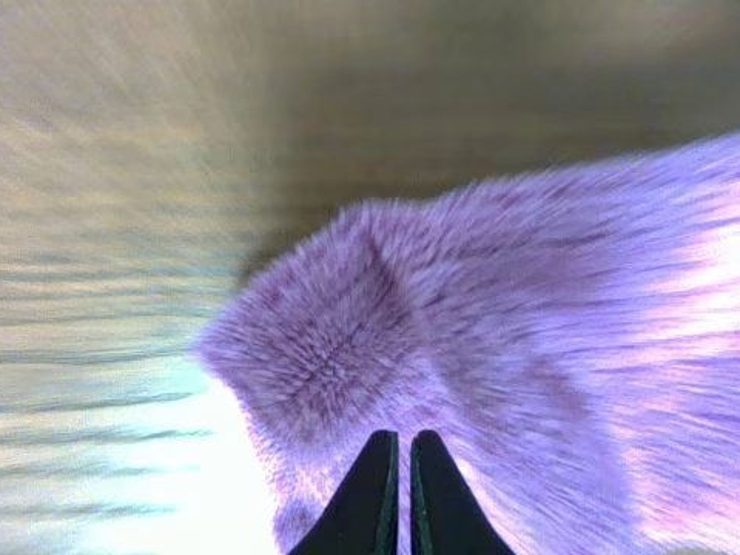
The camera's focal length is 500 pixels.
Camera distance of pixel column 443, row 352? about 5.1 in
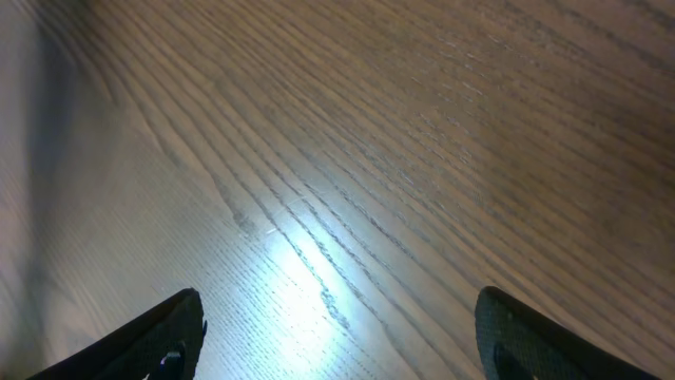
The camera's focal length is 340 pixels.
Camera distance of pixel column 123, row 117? about 11.2 in
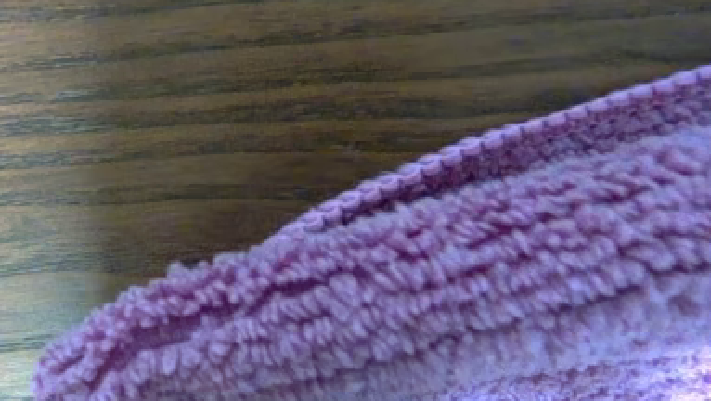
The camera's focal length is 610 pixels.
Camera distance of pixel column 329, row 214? about 3.4 in
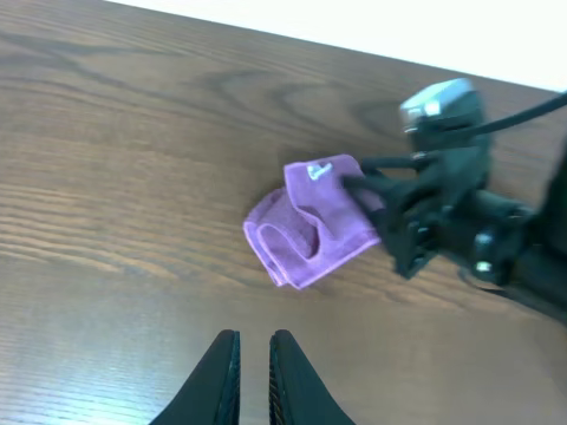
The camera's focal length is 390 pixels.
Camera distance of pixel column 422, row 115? about 9.8 in
